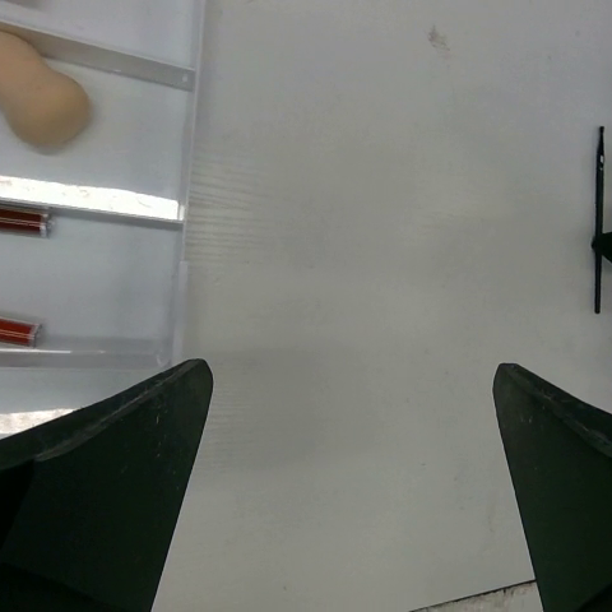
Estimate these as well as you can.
Which horizontal side of the robot's hand does the white tray at [102, 281] occupy in the photo? Return JSON.
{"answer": "left"}
which direction should the gripper slide sideways so it gets closer to the red lip tube at [26, 337]? Return JSON.
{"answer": "left"}
